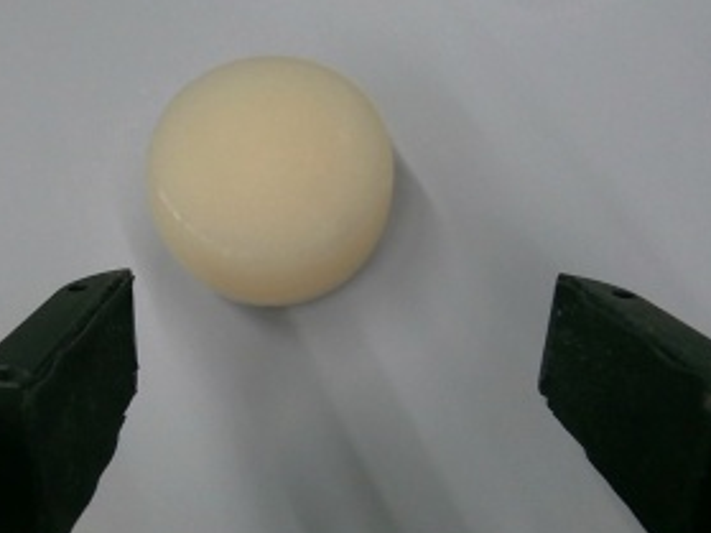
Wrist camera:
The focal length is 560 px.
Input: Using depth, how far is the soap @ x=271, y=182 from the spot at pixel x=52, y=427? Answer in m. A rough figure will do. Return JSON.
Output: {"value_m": 0.08}
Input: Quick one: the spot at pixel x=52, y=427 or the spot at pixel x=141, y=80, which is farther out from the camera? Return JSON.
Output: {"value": "spot at pixel x=141, y=80"}
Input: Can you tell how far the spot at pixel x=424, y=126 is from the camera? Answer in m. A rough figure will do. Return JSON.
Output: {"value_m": 0.18}
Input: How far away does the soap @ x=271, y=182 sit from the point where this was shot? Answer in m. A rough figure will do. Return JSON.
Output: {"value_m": 0.13}
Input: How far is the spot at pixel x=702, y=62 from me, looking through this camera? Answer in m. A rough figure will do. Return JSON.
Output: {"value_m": 0.19}
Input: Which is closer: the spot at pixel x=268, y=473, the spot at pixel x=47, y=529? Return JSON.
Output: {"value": "spot at pixel x=47, y=529"}
